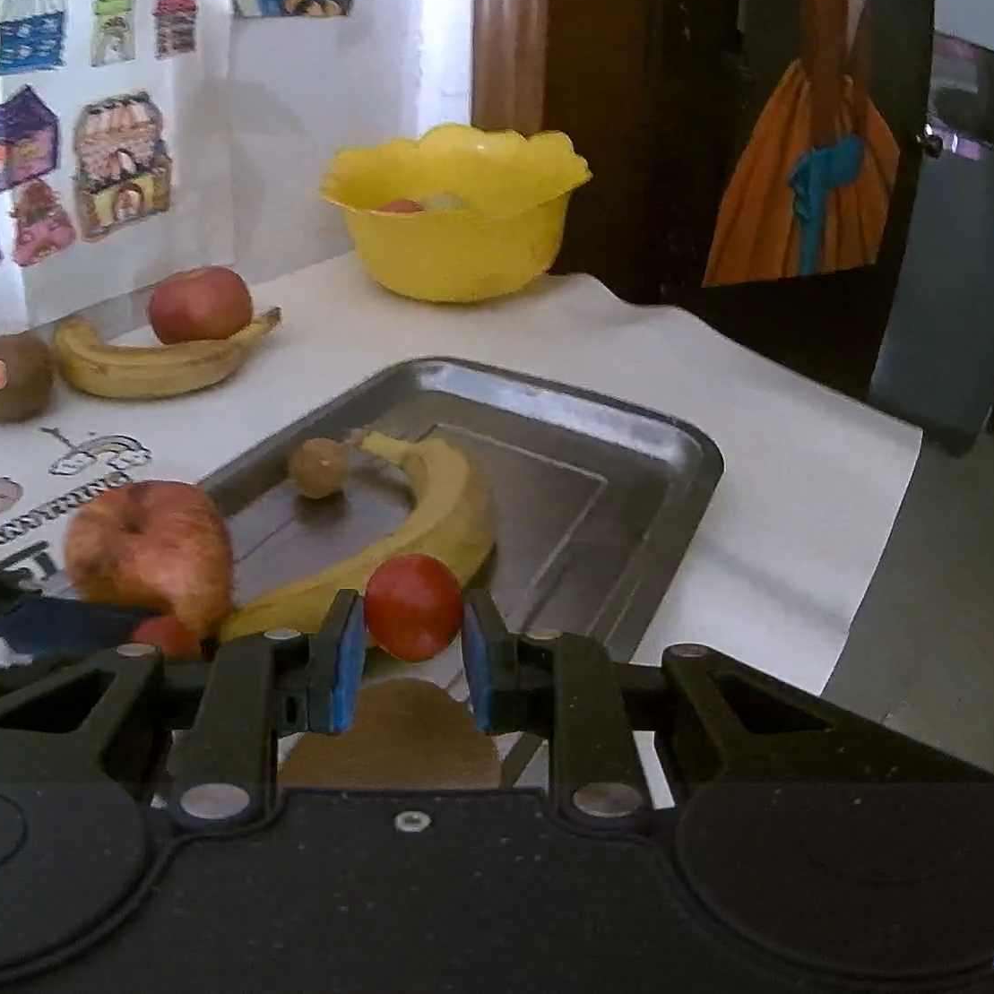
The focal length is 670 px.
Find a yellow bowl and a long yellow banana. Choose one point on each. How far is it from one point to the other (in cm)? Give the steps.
Yellow bowl: at (492, 247), depth ~ 46.4 cm
Long yellow banana: at (452, 522), depth ~ 26.0 cm
Gap across the image ~ 17.6 cm
Depth gap = 46.4 - 26.0 = 20.4 cm
Distance = sqrt(gap across the image**2 + depth gap**2) = sqrt(17.6**2 + 20.4**2) = 26.9 cm
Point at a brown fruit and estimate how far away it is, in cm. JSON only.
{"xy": [9, 376], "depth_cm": 35.8}
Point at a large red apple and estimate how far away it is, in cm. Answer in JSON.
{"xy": [153, 542], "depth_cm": 21.4}
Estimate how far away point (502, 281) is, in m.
0.494
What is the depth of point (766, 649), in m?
0.232
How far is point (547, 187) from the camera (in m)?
0.526
